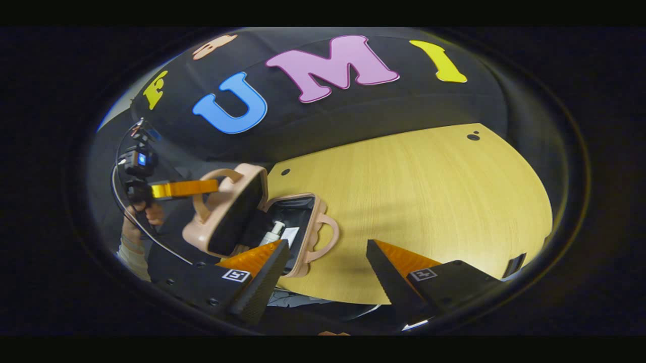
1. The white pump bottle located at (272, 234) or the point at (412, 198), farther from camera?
The white pump bottle located at (272, 234) is further.
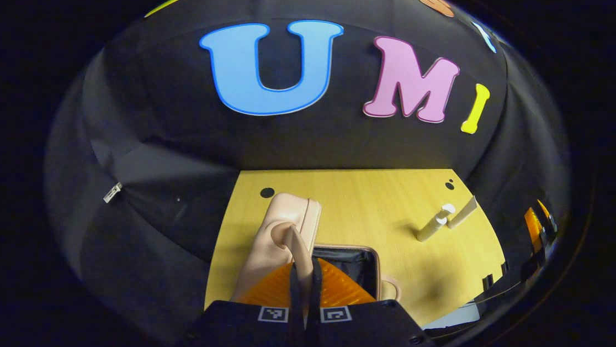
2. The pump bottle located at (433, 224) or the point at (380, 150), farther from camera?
The point at (380, 150) is further.
